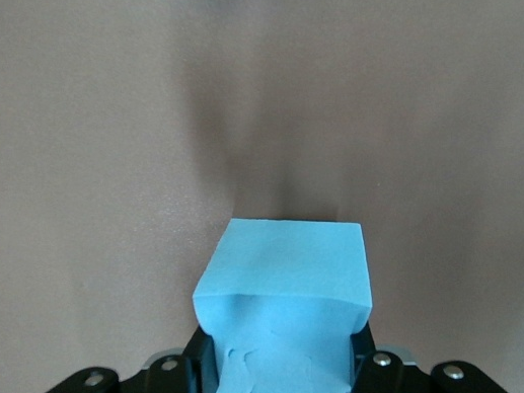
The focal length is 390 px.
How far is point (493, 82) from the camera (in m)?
0.16
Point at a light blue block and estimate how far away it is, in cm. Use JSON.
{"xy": [283, 297], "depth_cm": 12.2}
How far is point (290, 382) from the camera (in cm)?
13.0
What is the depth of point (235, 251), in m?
0.15
